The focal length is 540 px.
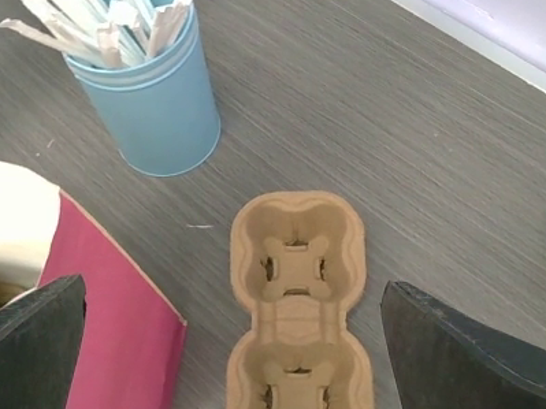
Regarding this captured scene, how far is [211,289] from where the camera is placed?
1.538 ft

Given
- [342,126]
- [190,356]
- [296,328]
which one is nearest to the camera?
[296,328]

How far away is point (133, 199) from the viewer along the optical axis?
50.9 centimetres

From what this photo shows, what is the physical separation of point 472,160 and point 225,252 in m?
0.247

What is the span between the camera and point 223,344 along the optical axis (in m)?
0.447

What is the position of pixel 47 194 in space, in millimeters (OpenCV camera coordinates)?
(-91, -4, 209)

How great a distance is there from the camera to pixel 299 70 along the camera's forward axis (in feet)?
1.862

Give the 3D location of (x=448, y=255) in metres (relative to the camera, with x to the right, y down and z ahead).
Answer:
(0.152, 0.045, 0.475)

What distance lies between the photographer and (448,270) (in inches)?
18.46

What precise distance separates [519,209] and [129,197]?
359 mm

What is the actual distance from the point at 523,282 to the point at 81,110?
45.5 cm

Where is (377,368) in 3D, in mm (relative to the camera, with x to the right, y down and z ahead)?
(84, 134, 435)

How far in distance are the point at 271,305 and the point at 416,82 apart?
11.33 inches

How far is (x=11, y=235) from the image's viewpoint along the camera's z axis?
279 millimetres

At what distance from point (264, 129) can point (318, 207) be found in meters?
0.132

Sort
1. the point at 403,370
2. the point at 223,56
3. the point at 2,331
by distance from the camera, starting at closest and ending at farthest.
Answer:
the point at 2,331 < the point at 403,370 < the point at 223,56

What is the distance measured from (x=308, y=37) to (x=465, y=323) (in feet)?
1.693

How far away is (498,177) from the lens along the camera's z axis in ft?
1.659

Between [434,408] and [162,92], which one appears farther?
[162,92]

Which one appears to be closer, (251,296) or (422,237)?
(251,296)

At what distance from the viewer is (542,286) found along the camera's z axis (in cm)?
46.0

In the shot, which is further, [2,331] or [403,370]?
[403,370]

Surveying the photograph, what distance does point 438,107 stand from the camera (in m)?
0.541
